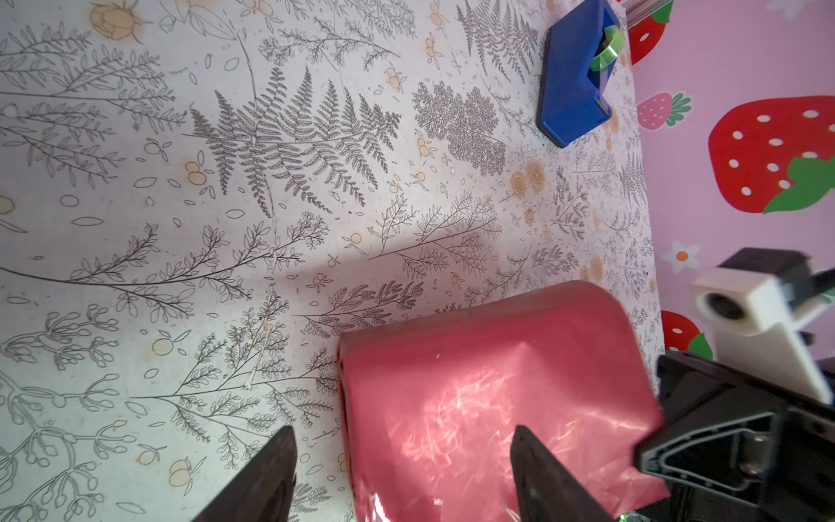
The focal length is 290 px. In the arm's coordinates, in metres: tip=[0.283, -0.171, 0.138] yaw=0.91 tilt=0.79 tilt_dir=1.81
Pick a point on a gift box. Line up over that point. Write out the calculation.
Gift box: at (532, 359)
Spot straight below the gripper: (300, 373)
Gap right in the picture ≈ 0.109 m
Gap up in the picture ≈ 0.013 m
Picture right, in the arm's axes = (cos(yaw), sin(yaw)) = (cos(0.91), sin(0.91)) = (0.614, 0.790)
Picture up, in the arm's axes = (-sin(yaw), cos(yaw)) = (-0.790, 0.614)
Move = gap right × picture right + gap up × picture up = 0.109 × (0.614, 0.790) + 0.013 × (-0.790, 0.614) = (0.057, 0.094) m
Target = tip + move = (0.283, -0.171) + (0.057, 0.094) = (0.340, -0.077) m
Distance to move = √(0.057² + 0.094²) = 0.110 m
Lined up before moving (within 0.02 m)? 0.110 ≥ 0.02, so no
